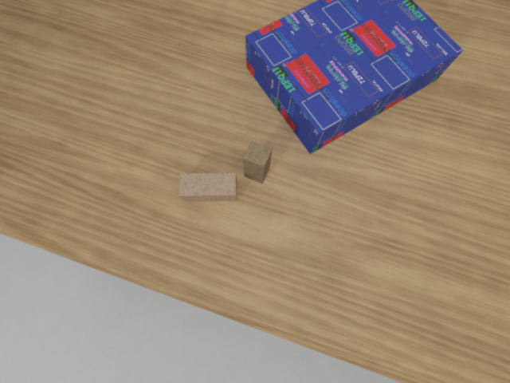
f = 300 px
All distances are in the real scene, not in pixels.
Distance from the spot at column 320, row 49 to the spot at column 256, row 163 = 17.8 cm
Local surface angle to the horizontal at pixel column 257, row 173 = 90 deg
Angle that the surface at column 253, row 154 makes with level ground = 0 deg
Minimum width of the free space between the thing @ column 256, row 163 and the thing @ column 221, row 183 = 1.1 cm
